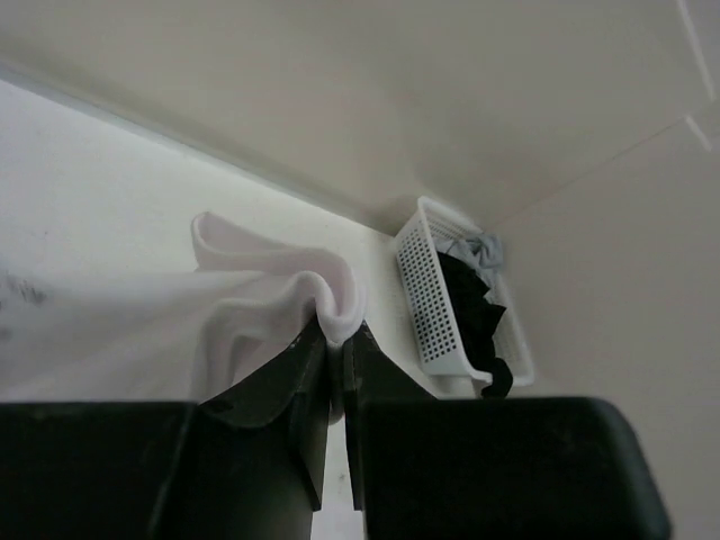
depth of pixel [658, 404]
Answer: 680 millimetres
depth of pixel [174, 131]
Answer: 586 millimetres
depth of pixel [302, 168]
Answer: 700 millimetres
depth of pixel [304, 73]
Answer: 544 millimetres
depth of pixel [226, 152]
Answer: 635 millimetres
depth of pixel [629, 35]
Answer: 562 millimetres
